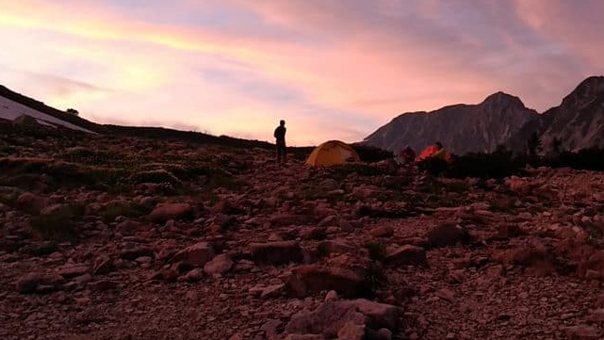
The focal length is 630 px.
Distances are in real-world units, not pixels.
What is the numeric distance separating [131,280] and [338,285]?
3.03 metres

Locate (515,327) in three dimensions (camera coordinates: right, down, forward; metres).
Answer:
(2.30, 1.68, 6.68)

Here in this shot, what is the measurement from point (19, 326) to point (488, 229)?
7.86m

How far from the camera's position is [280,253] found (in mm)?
9331

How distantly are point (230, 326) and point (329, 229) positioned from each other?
15.6 ft

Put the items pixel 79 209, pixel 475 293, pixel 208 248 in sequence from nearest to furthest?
pixel 475 293
pixel 208 248
pixel 79 209

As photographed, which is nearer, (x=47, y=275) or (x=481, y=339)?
(x=481, y=339)

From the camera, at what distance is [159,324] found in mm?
7151

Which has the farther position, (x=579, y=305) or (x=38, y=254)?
(x=38, y=254)

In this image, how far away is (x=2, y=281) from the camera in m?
8.84

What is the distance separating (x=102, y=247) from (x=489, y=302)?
6268 millimetres

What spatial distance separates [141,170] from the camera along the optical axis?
63.1ft

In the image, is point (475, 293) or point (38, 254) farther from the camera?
point (38, 254)

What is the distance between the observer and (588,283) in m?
7.77

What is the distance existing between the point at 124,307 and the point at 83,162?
47.5ft

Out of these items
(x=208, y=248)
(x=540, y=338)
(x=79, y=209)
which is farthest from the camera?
(x=79, y=209)

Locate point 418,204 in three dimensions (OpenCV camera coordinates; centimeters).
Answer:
(284, 84, 1505)

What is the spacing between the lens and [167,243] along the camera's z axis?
10749 millimetres

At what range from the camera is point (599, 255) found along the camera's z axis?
833 centimetres

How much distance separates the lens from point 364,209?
13623 millimetres

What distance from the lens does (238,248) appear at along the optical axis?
10.1m

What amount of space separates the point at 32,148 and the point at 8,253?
1732 cm

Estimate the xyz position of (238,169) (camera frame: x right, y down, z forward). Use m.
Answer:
(-2.29, -0.07, 24.12)
